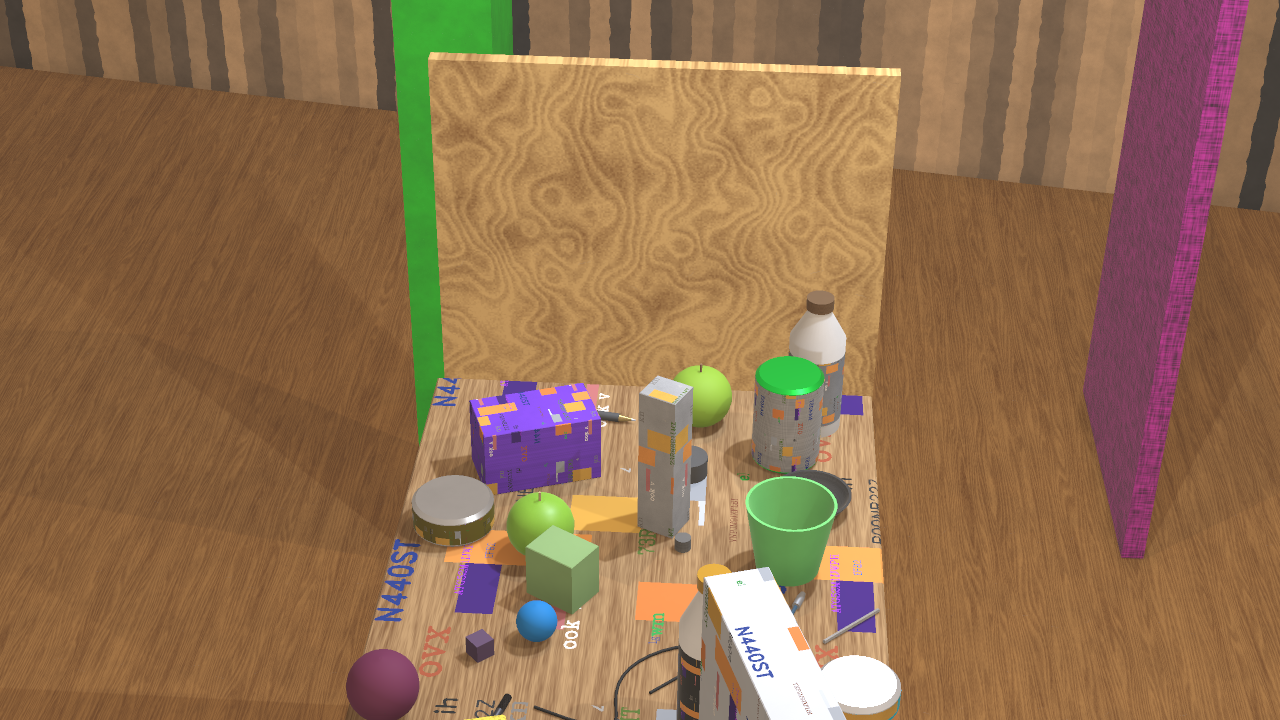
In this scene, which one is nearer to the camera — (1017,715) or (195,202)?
(1017,715)

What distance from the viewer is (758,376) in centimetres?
209.7

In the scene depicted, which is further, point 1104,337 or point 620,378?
point 1104,337

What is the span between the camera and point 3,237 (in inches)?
172.69

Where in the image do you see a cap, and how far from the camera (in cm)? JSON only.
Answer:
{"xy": [682, 542], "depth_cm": 200.9}

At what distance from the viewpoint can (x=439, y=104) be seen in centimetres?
221.1

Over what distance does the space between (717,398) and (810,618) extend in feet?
1.08

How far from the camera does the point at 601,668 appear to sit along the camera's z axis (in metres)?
1.87

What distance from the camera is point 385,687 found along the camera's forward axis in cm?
176.2

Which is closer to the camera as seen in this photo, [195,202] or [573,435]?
[573,435]

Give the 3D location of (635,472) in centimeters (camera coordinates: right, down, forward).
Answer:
(-0.5, 12.2, 213.3)

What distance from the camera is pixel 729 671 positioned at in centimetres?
160.8

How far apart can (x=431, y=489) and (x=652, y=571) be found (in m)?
0.25

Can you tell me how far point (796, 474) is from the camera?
6.900 feet

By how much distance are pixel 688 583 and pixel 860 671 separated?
0.31 m

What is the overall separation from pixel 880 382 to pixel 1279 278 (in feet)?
3.31

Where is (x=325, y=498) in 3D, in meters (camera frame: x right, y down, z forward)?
(-0.574, 0.253, 3.585)

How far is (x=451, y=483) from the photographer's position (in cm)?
205.4
